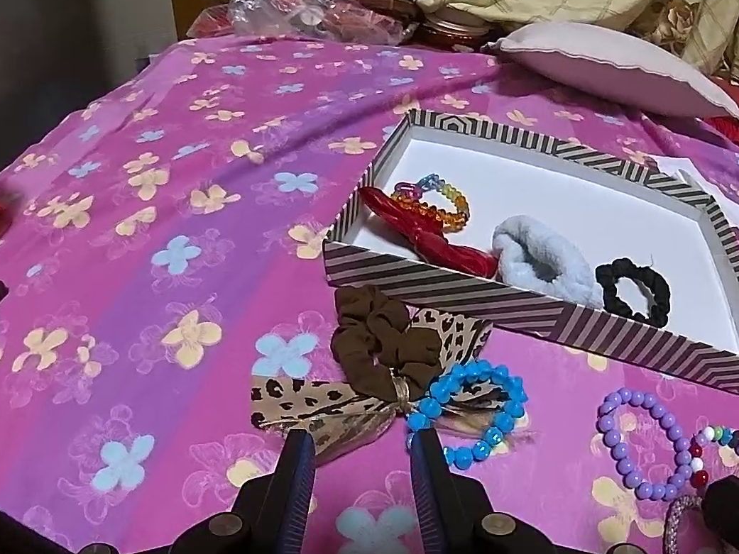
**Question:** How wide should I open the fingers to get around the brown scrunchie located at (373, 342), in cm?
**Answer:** around 5.8 cm

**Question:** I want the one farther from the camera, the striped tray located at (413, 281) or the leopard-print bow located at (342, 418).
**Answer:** the striped tray

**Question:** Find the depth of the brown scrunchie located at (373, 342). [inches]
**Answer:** around 9.2 in

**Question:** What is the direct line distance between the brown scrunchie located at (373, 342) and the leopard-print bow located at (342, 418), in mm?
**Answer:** around 48 mm

